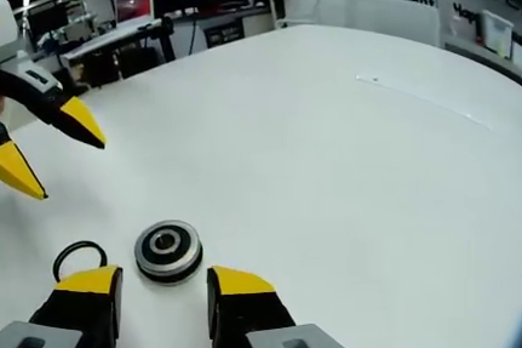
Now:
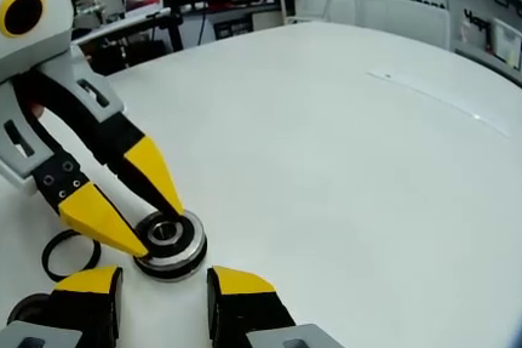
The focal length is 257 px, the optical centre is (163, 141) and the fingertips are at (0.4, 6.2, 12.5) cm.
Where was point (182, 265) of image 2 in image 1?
[180, 271]
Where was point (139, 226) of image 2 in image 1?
[141, 236]
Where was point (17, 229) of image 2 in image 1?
[27, 242]
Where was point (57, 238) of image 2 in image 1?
[67, 249]
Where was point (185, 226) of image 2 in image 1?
[183, 235]
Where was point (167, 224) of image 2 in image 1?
[166, 235]
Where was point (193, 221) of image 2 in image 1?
[189, 231]
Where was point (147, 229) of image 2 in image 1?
[148, 240]
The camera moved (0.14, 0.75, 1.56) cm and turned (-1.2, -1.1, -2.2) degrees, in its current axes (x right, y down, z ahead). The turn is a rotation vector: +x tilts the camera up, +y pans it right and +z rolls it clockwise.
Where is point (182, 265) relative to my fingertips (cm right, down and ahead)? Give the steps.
In image 1: (180, 271)
Lens distortion: too large to triangulate
Depth: about 11.8 cm
Right of the camera: about 0.9 cm
Down from the camera: about 6.2 cm
From the fingertips = (right, down, depth) - fingertips = (0.9, 6.2, 11.8) - (0.4, 6.2, 12.5) = (0.5, 0.0, -0.7) cm
Is that point where the fingertips would close? yes
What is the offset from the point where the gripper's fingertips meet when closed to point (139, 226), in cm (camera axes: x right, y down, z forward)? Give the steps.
In image 1: (141, 236)
Lens distortion: small
Corrected for the turn = (141, 236) rotated by (1.2, 1.1, 2.2) degrees = (143, 229)
Parallax in x = 143 - 139 = 4 px, too small to triangulate
Depth: about 14.1 cm
Right of the camera: about -1.4 cm
Down from the camera: about 4.8 cm
From the fingertips = (right, down, depth) - fingertips = (-1.4, 4.8, 14.1) - (0.4, 6.2, 12.5) = (-1.8, -1.4, 1.6) cm
Is that point where the fingertips would close? no
